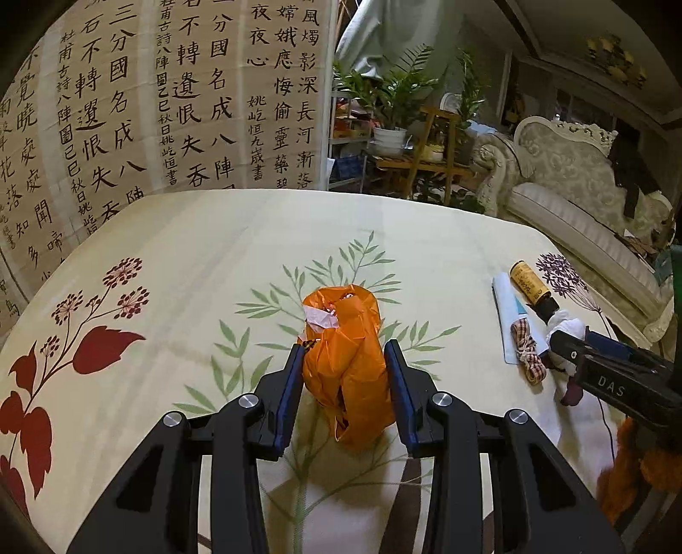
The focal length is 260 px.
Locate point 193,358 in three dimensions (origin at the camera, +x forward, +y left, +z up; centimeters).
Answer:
(15.5, 10.5, -5.0)

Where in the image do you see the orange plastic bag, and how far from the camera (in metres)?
(347, 341), 0.104 metres

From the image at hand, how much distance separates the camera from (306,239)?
27.4 centimetres

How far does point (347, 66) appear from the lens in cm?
85.7

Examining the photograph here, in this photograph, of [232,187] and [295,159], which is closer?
[232,187]

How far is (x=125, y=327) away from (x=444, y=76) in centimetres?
186.1

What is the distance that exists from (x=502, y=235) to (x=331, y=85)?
2.741ft

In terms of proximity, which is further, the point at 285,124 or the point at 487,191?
the point at 487,191

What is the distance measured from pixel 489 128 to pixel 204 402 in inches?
116.64

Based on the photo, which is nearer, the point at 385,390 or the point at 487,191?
the point at 385,390

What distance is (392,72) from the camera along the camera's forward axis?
2.875 feet

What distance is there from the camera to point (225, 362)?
6.16 inches

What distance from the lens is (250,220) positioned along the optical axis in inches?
11.80

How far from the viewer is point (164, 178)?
592 millimetres

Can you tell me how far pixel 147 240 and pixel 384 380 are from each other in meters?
0.325

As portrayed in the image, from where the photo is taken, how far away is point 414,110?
0.951 metres

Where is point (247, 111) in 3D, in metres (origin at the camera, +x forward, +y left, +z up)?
(0.642, 0.304, 0.546)

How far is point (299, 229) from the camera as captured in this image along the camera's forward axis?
289 millimetres
